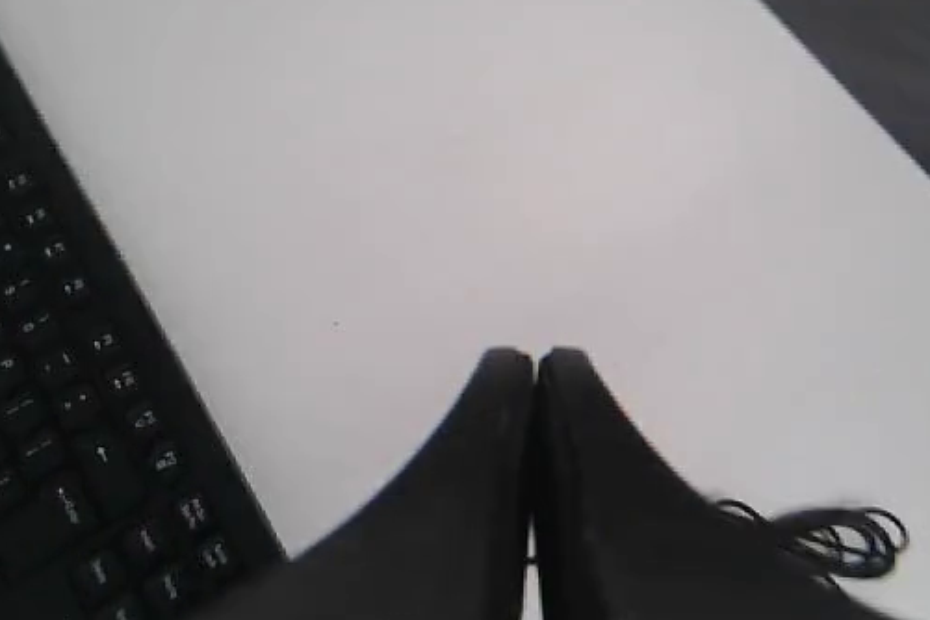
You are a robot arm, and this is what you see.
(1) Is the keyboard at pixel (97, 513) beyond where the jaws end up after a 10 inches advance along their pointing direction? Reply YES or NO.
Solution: NO
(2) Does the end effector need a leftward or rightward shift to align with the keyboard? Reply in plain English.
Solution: To line up with the keyboard, the gripper must shift left.
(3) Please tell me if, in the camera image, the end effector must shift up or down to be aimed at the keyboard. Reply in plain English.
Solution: Per the wrist feed, pointing the jaws at the keyboard needs a move down.
